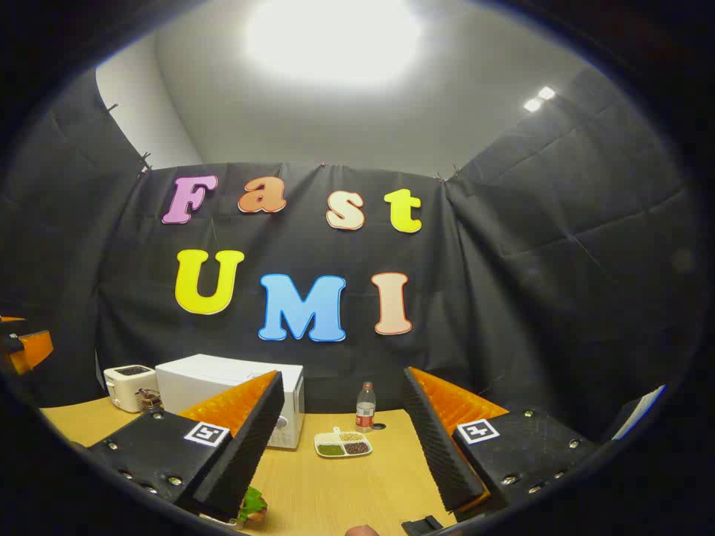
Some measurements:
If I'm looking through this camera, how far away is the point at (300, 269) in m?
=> 0.98
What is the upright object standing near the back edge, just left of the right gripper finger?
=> A plastic bottle
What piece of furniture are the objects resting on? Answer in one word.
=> Table
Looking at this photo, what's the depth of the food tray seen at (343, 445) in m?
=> 0.51
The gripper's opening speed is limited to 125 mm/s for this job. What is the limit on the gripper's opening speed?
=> The gripper's opening speed is limited to 125 mm/s.
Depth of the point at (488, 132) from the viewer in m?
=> 1.75
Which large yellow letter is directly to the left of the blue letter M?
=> The letter U
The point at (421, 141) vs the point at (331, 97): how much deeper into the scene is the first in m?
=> 0.42
